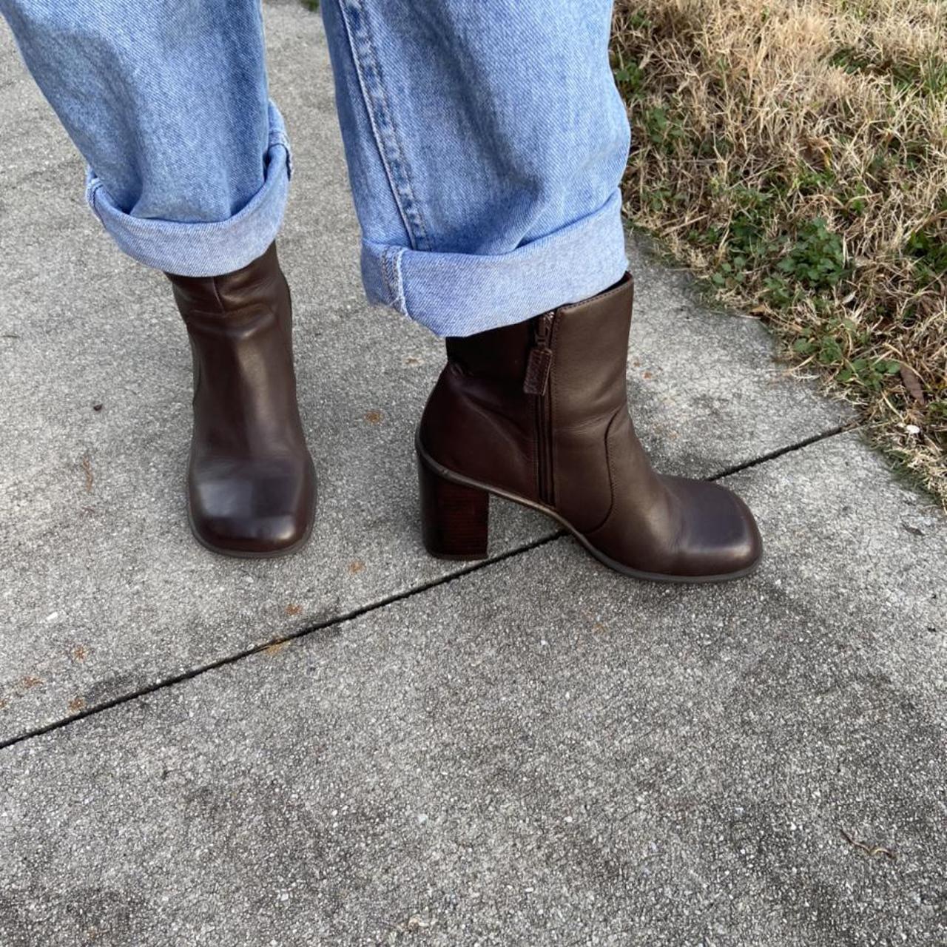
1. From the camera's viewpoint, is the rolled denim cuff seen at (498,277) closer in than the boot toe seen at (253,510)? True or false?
True.
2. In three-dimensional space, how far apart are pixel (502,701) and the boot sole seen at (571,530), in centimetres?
Roughly 14.4 cm.
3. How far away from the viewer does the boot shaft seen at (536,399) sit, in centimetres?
Roughly 100.7 cm.
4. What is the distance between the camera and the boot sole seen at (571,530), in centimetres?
Roughly 109.2 cm.
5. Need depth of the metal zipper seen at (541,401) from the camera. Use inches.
Roughly 39.6 in.
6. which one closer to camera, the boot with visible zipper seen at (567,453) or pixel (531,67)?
Pixel (531,67).
